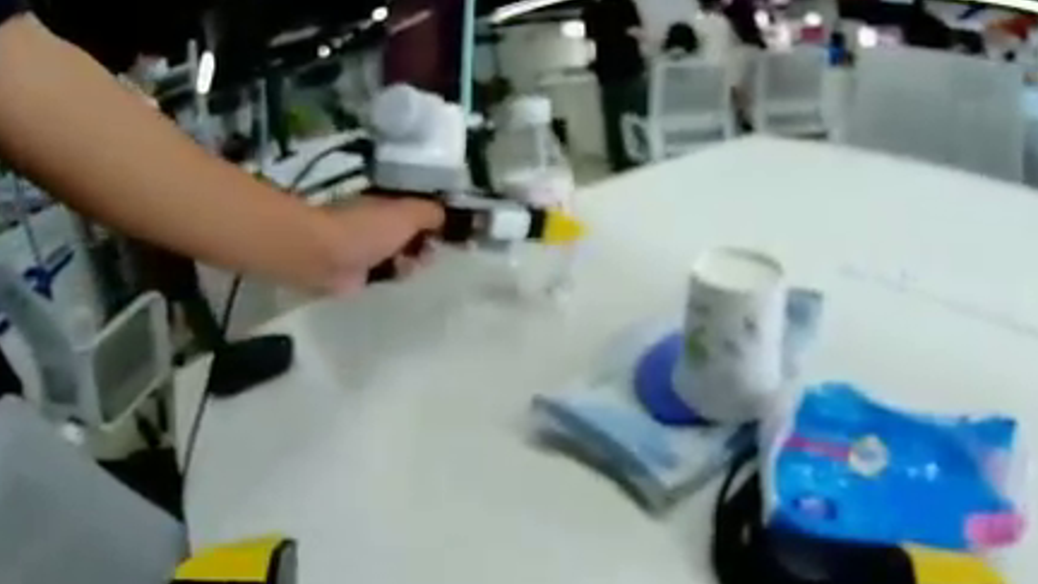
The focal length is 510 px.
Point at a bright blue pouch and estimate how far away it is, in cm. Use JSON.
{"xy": [856, 467], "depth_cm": 19.8}
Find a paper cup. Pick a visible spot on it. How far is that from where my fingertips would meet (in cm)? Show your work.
Where the fingertips would meet: pixel (625, 532), depth ≈ 12.8 cm
Paper cup: pixel (729, 376), depth ≈ 26.8 cm
Forward = object depth − fingertip depth = 26.8 − 12.8 = 14.0 cm
Right of the fingertips ≈ 6.8 cm
Down from the fingertips ≈ -2.8 cm
Straight-line distance = √(forward² + right² + down²) = √(14.0² + 6.8² + (-2.8)²) = 15.8 cm
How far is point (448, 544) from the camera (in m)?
0.240
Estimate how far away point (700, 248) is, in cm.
52.9
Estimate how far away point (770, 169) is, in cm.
78.8
